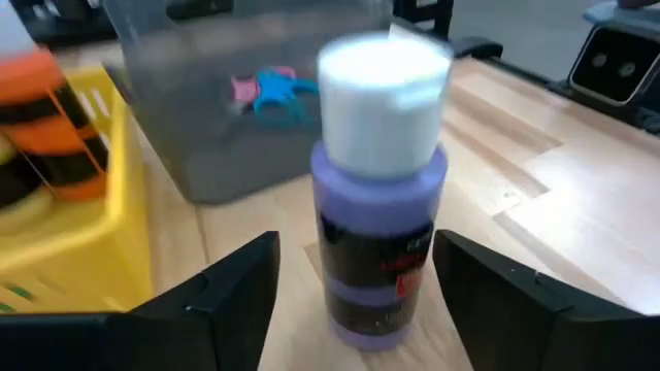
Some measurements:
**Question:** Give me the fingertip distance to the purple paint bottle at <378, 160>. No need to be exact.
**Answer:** 2 inches

